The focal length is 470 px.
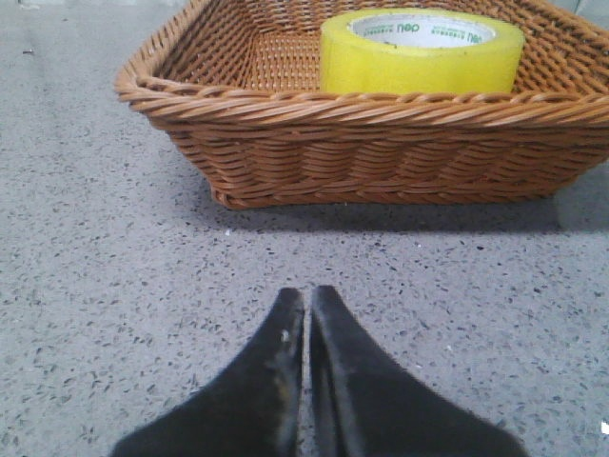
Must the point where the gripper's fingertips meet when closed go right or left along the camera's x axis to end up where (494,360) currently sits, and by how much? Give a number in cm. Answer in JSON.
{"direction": "right", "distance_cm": 6.6}

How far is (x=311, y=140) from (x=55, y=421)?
12.7 centimetres

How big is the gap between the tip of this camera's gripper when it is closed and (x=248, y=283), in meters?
0.080

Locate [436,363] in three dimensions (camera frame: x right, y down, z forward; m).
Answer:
(0.045, 0.053, 0.162)

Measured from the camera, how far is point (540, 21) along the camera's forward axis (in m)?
0.304

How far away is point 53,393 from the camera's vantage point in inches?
5.99

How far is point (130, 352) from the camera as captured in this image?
0.542ft

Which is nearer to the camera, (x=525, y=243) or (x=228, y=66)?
(x=525, y=243)

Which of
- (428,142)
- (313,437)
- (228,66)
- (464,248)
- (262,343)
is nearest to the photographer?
(313,437)

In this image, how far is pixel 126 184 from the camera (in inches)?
10.03

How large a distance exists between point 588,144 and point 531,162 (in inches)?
0.84

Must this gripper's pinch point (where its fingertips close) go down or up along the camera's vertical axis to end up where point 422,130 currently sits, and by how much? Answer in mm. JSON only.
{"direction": "up", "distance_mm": 62}

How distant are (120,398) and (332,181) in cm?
11.9

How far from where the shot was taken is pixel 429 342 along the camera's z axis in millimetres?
169

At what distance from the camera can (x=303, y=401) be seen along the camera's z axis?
6.3 cm

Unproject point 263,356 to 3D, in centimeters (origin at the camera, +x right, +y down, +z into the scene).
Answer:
(-0.7, 2.4, 7.6)

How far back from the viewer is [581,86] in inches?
9.78

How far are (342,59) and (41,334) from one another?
18.1cm

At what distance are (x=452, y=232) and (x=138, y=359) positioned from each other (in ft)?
0.476

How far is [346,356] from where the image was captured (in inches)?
3.06

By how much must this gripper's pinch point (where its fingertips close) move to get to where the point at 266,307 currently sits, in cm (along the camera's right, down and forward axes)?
(-1.5, 0.5, 6.6)

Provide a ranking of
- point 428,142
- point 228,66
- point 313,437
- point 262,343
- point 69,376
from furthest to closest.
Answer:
point 228,66, point 428,142, point 69,376, point 262,343, point 313,437

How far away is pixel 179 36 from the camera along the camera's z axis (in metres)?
0.256

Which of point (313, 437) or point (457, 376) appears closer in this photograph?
point (313, 437)

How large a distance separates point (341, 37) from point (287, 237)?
0.110 meters

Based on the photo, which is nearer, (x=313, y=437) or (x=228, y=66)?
(x=313, y=437)

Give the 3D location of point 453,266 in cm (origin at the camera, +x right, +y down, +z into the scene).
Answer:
(6.4, 2.4, 20.2)
